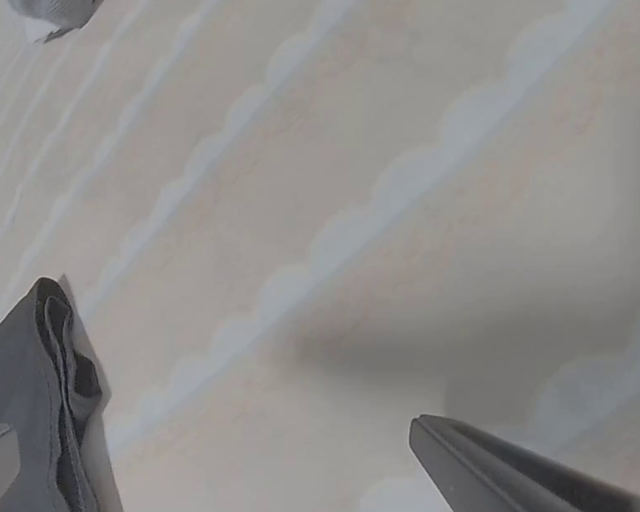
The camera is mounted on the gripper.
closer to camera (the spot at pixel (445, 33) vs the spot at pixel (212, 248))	The spot at pixel (445, 33)
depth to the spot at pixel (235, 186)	17.2 cm
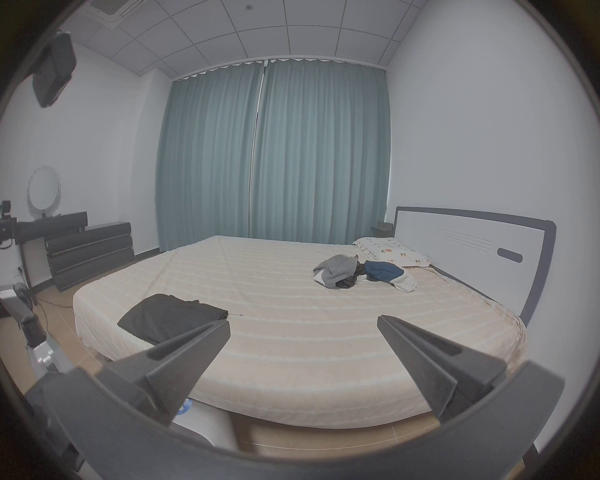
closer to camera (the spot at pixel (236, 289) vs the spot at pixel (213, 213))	The spot at pixel (236, 289)
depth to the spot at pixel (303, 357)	36.0 cm
